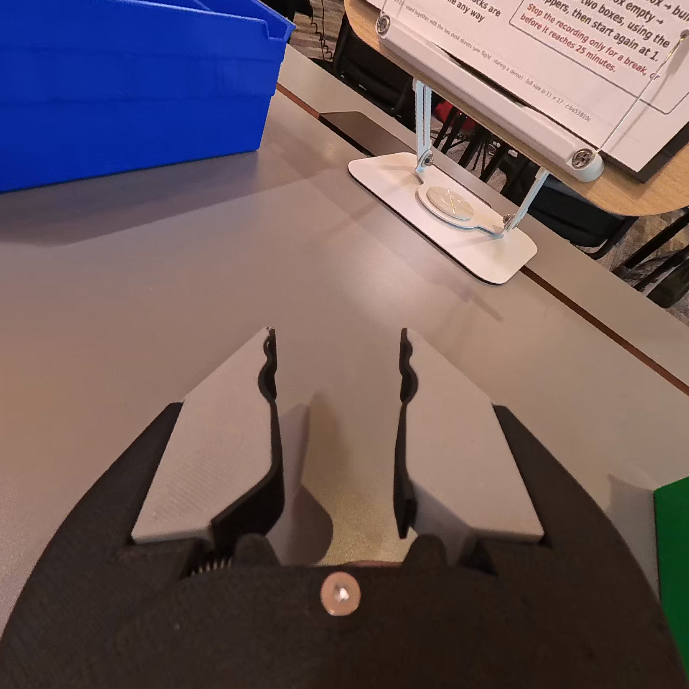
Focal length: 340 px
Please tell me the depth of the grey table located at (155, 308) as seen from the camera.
about 20.0 centimeters

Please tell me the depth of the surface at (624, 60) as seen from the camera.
about 23.3 centimeters

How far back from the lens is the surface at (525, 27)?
about 25.4 centimeters

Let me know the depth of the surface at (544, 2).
about 24.6 centimeters

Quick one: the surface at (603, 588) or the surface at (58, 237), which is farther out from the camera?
the surface at (58, 237)

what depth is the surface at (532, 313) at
about 34.6 centimeters

